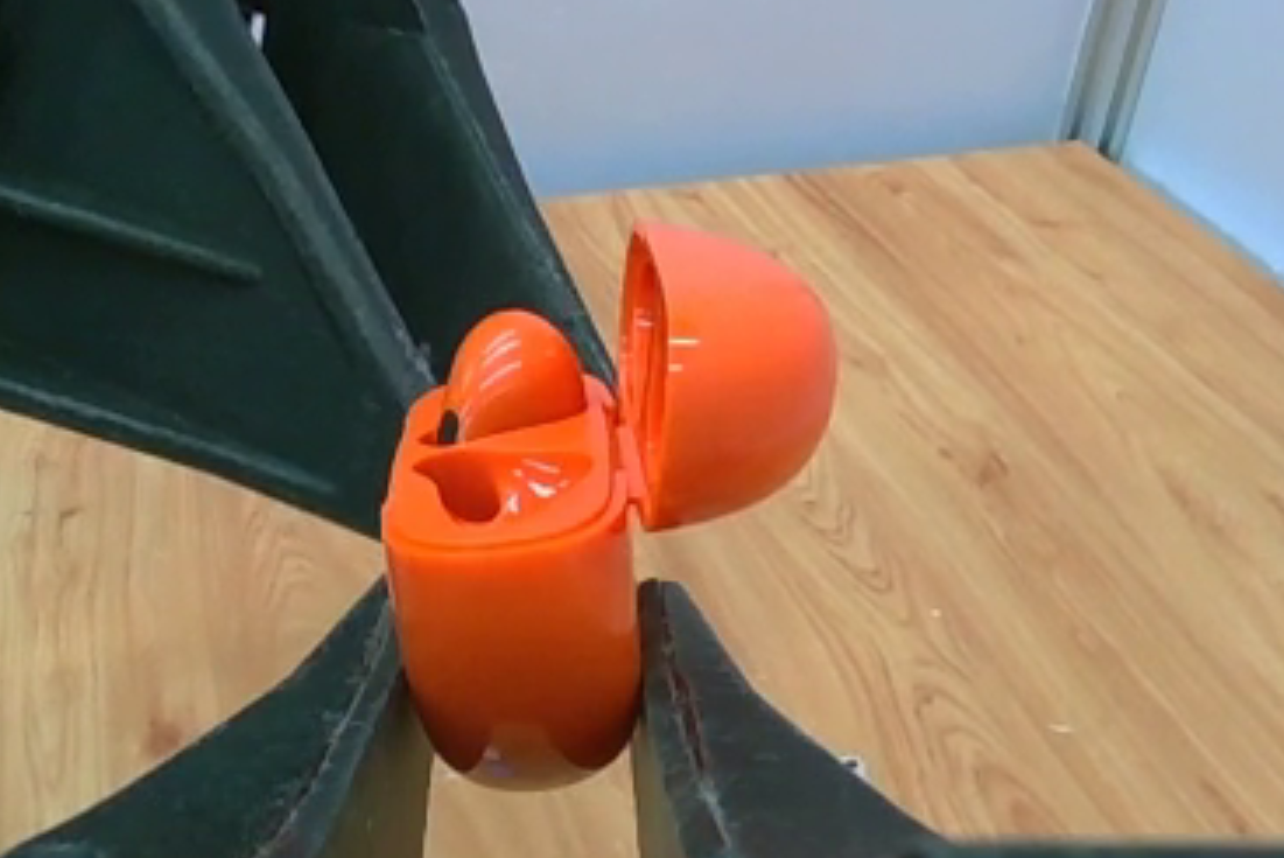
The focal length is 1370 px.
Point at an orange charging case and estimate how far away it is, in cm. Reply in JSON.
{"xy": [523, 467], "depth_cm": 11.8}
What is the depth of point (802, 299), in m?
0.114
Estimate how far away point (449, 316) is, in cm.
20.0
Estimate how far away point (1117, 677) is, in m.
0.490
